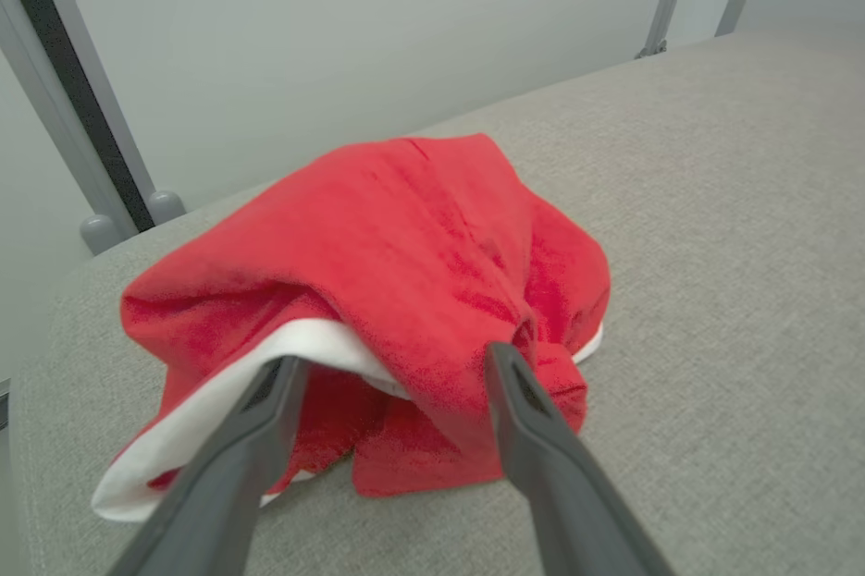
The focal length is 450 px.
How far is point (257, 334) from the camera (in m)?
0.105
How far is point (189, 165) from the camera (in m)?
0.554
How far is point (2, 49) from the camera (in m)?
0.386
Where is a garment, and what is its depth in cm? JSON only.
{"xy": [397, 260], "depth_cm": 11.1}
